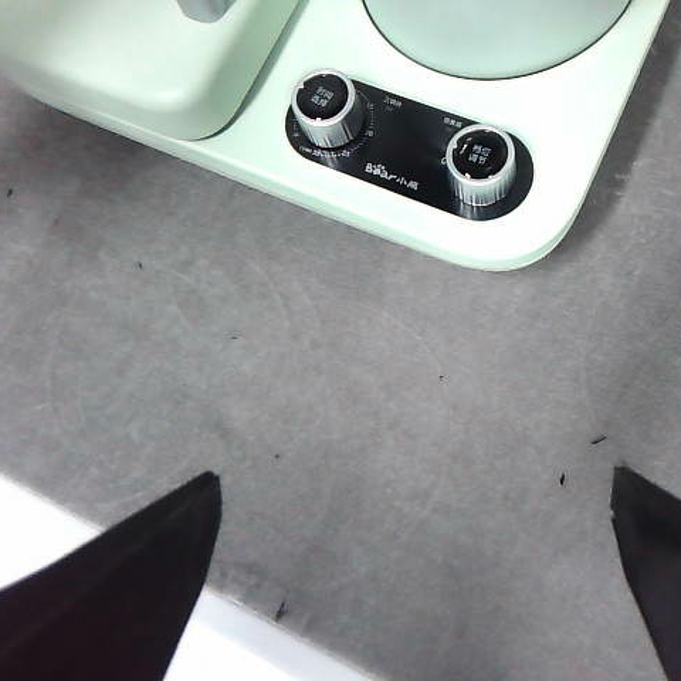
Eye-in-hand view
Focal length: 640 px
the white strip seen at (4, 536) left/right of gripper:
left
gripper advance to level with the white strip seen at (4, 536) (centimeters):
19
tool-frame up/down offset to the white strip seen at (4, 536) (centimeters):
down by 16
